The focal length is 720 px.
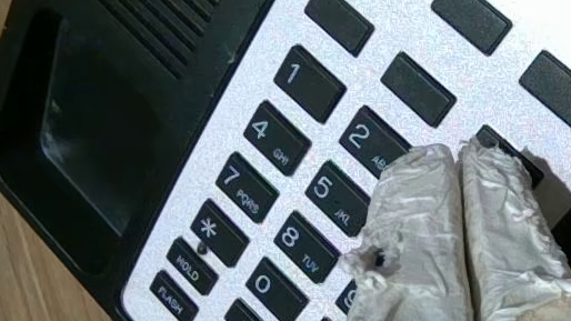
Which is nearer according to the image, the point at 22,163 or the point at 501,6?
the point at 501,6

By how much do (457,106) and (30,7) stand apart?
0.12 meters

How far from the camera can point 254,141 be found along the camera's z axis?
0.17m

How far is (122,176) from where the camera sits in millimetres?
208

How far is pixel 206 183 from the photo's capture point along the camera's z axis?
180 mm

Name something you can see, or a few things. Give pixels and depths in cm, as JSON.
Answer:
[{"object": "grey keys", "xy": [309, 86], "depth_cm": 15.9}]

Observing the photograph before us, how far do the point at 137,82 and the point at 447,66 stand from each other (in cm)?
8.4

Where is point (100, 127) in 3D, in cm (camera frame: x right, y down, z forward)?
(-5.0, -0.9, 20.8)

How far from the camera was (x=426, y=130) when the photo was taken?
0.14 meters

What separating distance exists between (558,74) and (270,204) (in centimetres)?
7.3

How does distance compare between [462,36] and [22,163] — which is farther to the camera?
[22,163]

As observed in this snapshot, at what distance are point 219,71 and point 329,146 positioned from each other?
3.3 centimetres

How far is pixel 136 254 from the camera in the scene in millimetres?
199

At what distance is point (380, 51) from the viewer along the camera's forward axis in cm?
14.8

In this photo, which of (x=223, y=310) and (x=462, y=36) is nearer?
(x=462, y=36)

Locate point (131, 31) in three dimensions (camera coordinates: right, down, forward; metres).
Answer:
(-0.037, -0.031, 0.186)

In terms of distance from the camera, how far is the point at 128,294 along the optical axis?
20.3cm

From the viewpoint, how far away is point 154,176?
0.628 feet
